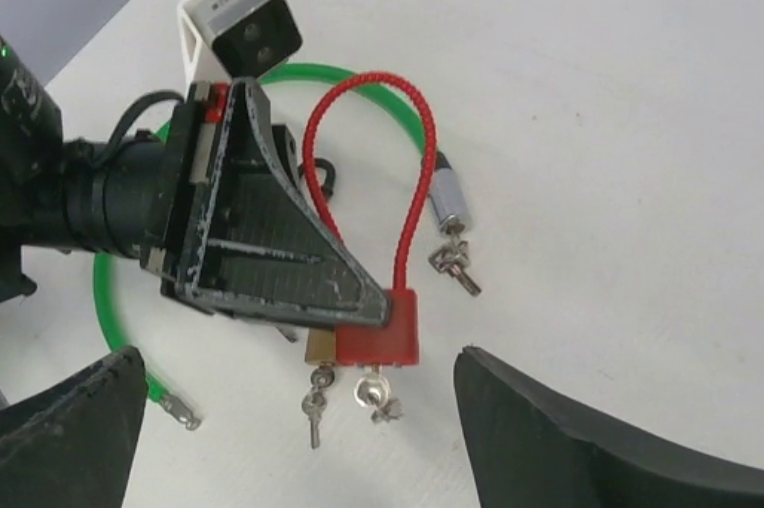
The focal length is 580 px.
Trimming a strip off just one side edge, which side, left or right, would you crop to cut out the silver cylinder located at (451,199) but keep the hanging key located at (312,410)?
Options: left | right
right
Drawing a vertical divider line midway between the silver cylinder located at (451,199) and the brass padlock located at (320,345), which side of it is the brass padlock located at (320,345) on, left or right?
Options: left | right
left
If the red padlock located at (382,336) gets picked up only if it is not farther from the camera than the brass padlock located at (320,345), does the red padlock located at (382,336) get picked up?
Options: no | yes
yes
